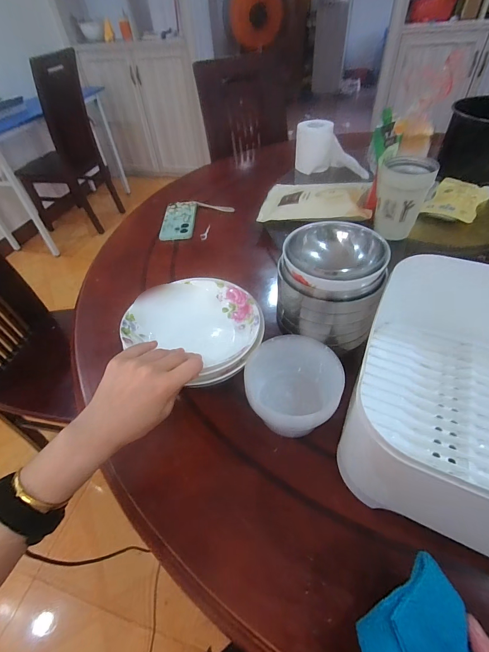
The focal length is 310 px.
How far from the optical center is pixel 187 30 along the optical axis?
205.8cm

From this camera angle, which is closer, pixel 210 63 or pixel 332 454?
pixel 332 454

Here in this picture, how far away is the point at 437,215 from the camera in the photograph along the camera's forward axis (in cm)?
66.7

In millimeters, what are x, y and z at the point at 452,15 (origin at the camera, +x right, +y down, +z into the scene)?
(1115, -1663, 1687)

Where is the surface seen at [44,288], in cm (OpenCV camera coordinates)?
(-116.9, -22.0, 183.7)

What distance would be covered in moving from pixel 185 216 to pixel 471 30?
6.733 feet

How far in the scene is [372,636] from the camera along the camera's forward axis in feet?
0.74

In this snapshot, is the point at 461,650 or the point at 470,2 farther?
the point at 470,2

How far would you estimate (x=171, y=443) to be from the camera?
0.41 meters

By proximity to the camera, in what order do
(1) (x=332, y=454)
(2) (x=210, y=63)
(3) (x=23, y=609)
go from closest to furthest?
1. (1) (x=332, y=454)
2. (3) (x=23, y=609)
3. (2) (x=210, y=63)

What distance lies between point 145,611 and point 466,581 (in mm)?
883

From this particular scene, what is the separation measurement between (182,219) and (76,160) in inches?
68.08

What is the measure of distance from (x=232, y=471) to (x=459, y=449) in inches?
10.36

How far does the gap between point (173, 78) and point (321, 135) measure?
2082 millimetres

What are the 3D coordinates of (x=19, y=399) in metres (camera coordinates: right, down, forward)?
(-0.719, 0.234, 1.004)

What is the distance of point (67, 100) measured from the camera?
180.0 centimetres

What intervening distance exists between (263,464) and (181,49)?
2.76m

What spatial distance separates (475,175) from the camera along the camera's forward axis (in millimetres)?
764

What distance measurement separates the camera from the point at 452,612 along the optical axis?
23.8 centimetres

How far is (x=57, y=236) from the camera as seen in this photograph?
2.29 metres

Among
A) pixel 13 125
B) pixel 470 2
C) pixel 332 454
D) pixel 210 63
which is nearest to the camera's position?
pixel 332 454

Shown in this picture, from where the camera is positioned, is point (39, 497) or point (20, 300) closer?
point (39, 497)

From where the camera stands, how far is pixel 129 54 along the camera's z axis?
217.0 centimetres
